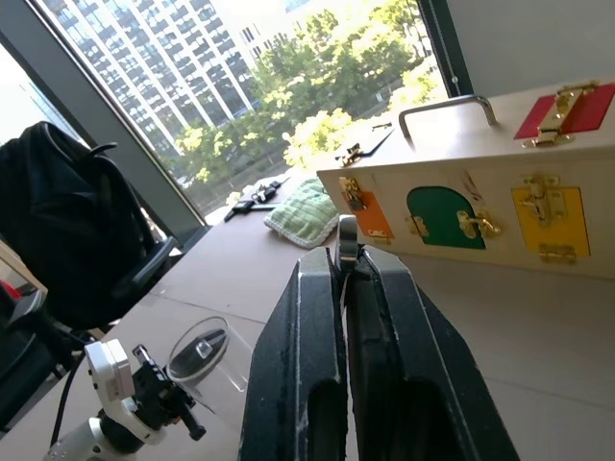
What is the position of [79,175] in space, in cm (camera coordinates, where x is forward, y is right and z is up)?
(90.5, -53.3, 13.4)

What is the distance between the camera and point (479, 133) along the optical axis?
0.342 m

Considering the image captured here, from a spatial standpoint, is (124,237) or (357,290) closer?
(357,290)

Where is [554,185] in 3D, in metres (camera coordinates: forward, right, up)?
(0.295, 0.199, 0.036)

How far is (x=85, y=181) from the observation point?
0.909 m

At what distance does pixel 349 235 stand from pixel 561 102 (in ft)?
1.039

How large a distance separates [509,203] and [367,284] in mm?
306

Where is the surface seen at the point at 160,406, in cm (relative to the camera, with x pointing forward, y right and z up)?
(31.9, -11.9, -14.8)

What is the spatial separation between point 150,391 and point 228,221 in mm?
538

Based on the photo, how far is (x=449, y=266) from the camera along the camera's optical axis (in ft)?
1.372

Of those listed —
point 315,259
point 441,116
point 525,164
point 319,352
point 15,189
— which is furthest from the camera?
point 15,189

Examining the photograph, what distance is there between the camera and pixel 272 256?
620mm

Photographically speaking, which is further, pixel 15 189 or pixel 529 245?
pixel 15 189

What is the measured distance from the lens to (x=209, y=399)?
1.050 ft

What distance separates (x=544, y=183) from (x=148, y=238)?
3.016 feet

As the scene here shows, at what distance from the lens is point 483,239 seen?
0.376 m

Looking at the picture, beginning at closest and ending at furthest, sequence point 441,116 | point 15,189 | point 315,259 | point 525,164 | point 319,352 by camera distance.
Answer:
point 319,352 → point 315,259 → point 525,164 → point 441,116 → point 15,189

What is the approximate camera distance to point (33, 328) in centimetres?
96.4

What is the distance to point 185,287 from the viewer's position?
0.687 metres

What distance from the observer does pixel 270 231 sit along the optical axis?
693 millimetres

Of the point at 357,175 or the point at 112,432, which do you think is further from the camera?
the point at 357,175

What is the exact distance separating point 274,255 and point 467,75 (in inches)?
20.16

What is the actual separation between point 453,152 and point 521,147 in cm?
5.6
